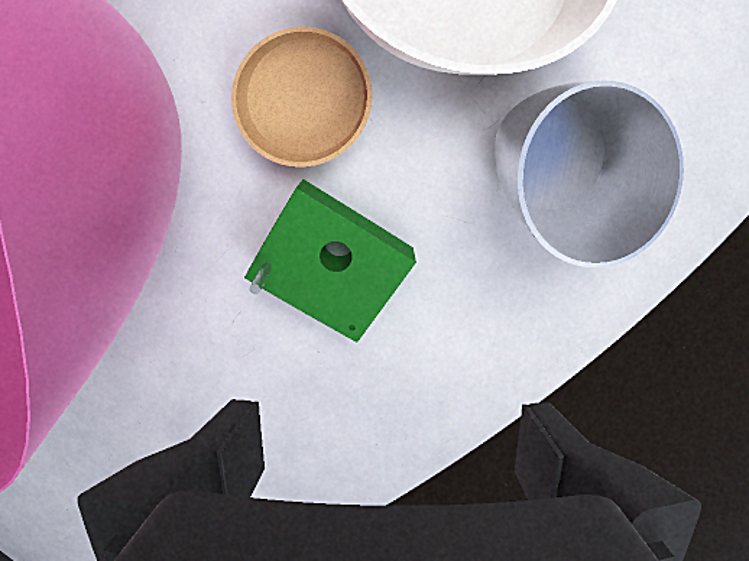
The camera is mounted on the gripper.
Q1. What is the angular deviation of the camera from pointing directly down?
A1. 23°

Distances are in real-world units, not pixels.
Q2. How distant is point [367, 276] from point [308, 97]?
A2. 4.4 in

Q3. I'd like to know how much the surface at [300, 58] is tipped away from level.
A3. 0°

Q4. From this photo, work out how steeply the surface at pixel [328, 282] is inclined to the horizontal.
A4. 0°

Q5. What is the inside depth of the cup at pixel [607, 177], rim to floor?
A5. 2.9 in

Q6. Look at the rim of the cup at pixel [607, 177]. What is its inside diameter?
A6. 3.4 in

